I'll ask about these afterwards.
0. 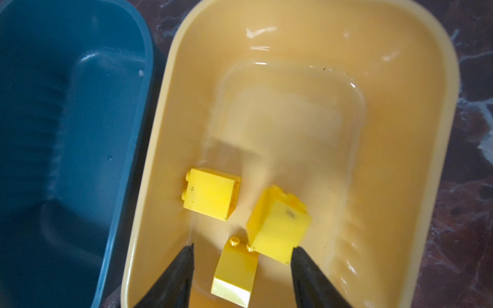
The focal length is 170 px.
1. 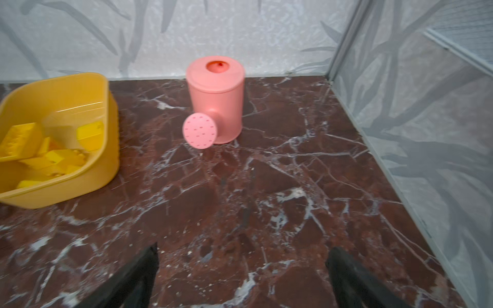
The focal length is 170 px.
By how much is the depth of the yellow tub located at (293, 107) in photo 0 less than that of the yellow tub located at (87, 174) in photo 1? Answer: 8.0 cm.
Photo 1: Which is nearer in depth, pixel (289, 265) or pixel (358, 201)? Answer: Pixel (289, 265).
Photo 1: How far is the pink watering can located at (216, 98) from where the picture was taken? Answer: 26.3 cm.
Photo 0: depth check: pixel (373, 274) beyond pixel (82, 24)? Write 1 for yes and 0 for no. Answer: 0
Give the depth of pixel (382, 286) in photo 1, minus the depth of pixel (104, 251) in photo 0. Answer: -13.0 cm.
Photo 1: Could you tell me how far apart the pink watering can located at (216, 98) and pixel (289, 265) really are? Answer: 24.7 cm.
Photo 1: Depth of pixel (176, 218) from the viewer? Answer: 26.6 cm.
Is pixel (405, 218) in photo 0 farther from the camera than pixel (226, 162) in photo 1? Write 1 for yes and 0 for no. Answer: 0
